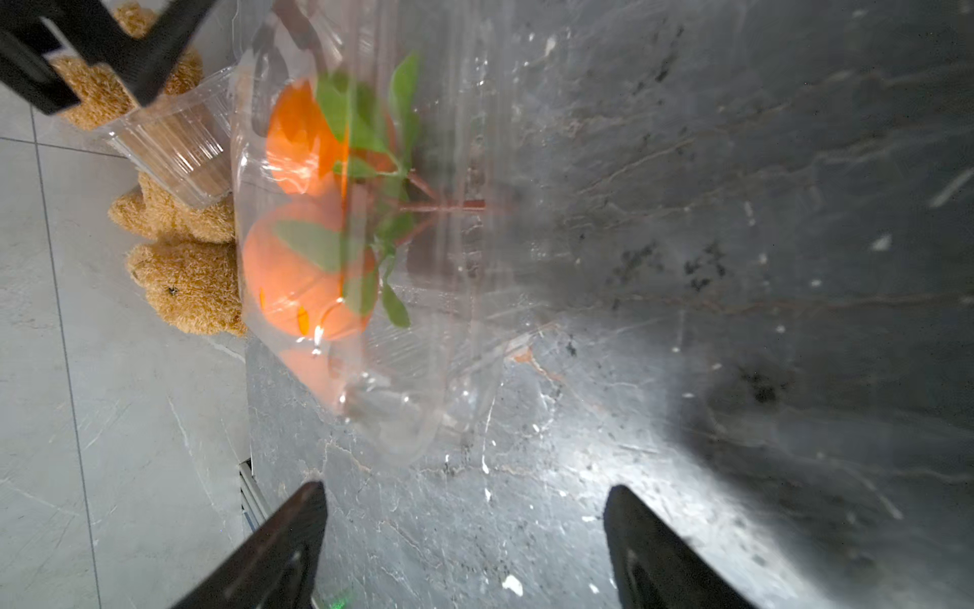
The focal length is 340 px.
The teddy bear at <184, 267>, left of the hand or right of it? left
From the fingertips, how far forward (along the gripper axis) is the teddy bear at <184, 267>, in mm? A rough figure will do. 280
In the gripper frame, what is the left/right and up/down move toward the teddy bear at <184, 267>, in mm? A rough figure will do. left by 309 and down by 42
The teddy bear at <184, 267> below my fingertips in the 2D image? no
